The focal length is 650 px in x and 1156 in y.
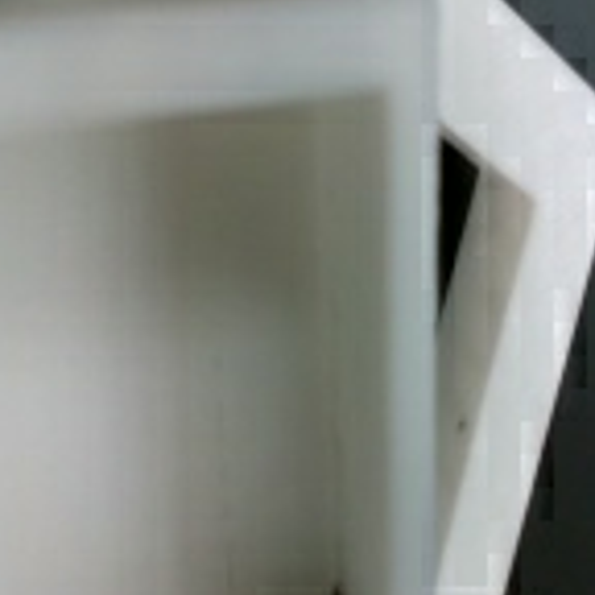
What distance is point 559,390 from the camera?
0.207 meters

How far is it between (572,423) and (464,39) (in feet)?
0.307

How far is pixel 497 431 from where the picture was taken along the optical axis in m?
0.172

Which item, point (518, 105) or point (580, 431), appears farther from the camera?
point (580, 431)

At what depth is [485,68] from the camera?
159 mm

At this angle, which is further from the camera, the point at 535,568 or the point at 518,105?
the point at 535,568

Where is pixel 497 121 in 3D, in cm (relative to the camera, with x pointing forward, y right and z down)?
(16.2, 5.0, -2.5)

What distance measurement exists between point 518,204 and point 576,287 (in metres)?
0.020

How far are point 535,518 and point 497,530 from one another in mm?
44

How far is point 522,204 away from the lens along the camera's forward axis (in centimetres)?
16.9

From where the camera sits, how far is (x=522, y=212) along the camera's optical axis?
169 millimetres

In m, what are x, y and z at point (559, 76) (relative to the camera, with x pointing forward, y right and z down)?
(0.162, 0.066, -0.031)

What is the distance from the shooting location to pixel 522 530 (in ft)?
0.694

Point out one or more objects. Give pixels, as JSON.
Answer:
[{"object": "housing wall", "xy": [390, 357]}]

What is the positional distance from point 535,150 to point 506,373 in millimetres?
33

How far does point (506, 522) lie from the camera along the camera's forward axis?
0.575ft

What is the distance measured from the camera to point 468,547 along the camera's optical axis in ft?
0.571
